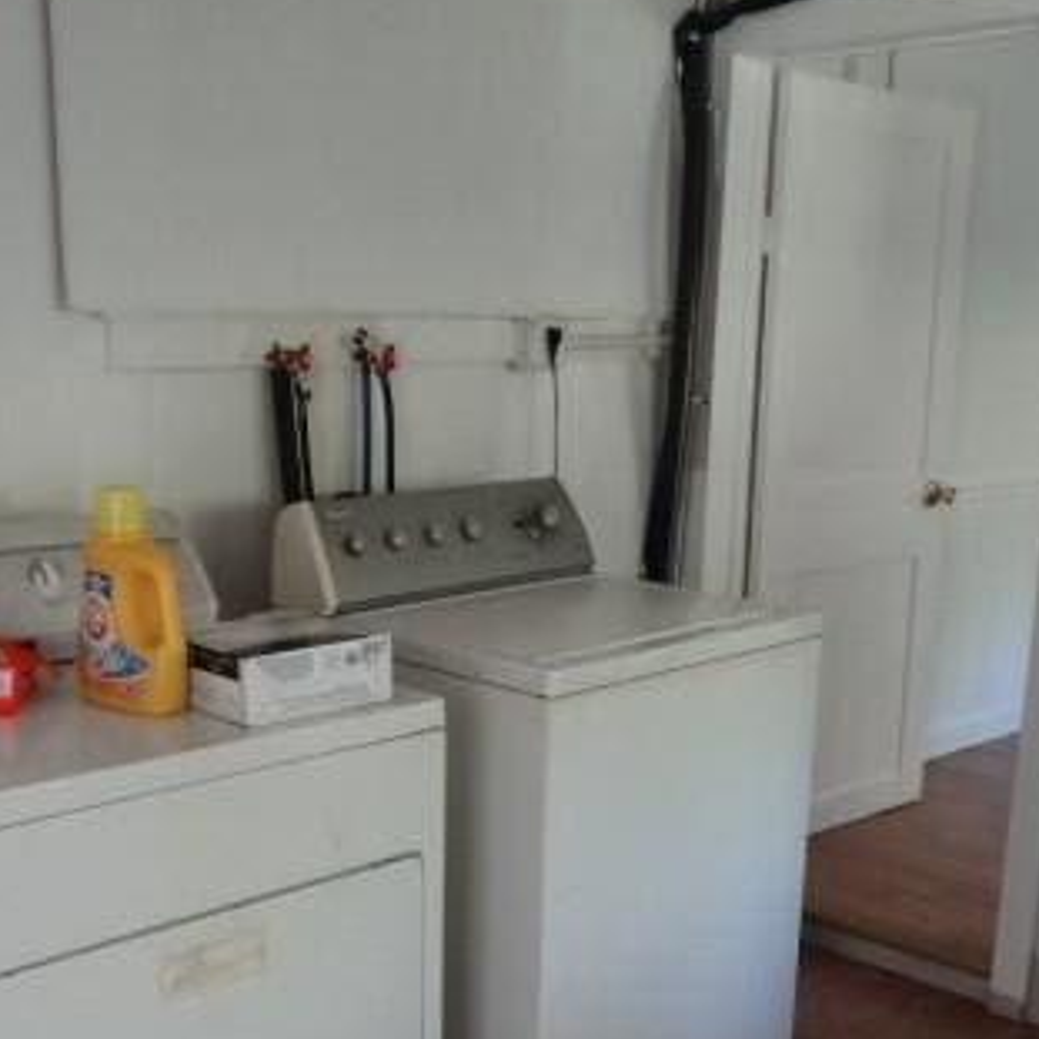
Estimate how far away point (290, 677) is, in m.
1.795
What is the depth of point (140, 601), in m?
1.792
